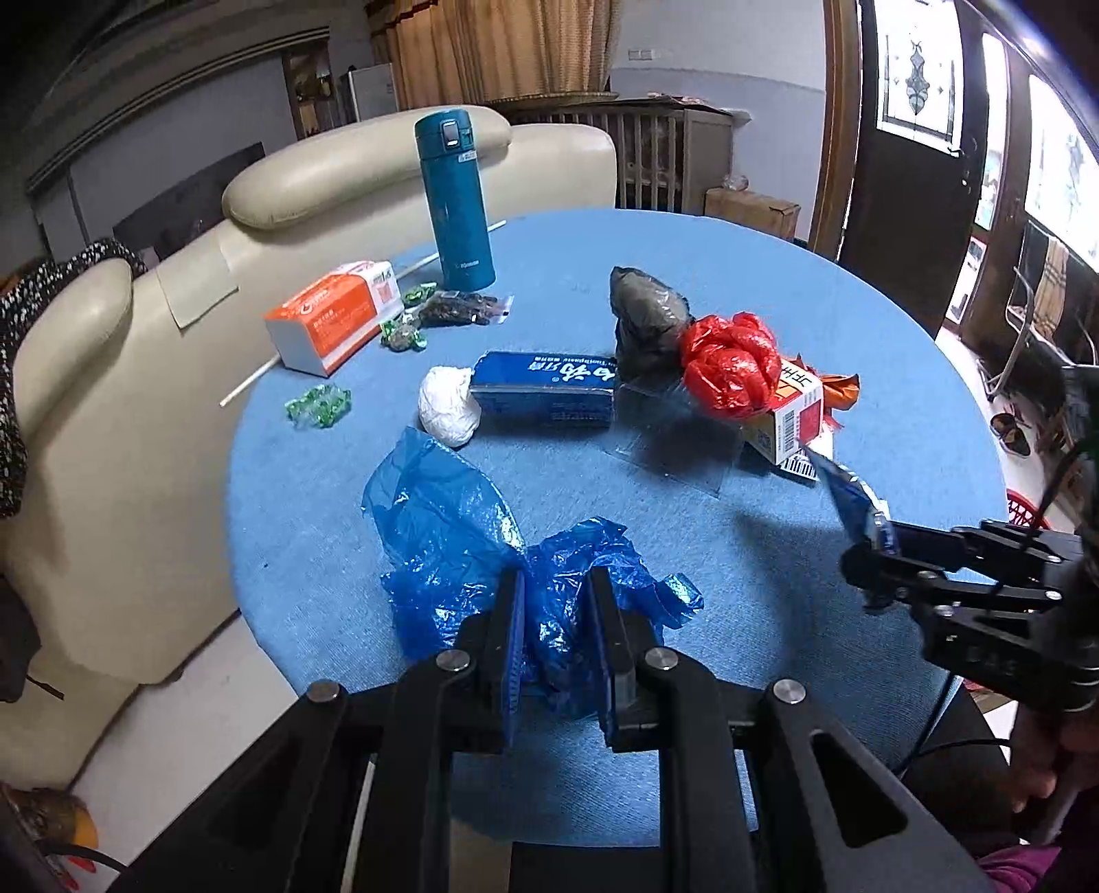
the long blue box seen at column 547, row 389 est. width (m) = 0.05
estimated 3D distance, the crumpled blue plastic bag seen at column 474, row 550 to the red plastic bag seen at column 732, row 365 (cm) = 16
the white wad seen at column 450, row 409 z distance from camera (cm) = 28
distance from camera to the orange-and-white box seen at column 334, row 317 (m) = 0.36
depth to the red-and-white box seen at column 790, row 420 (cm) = 22
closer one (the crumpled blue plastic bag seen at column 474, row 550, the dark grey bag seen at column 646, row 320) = crumpled blue plastic bag
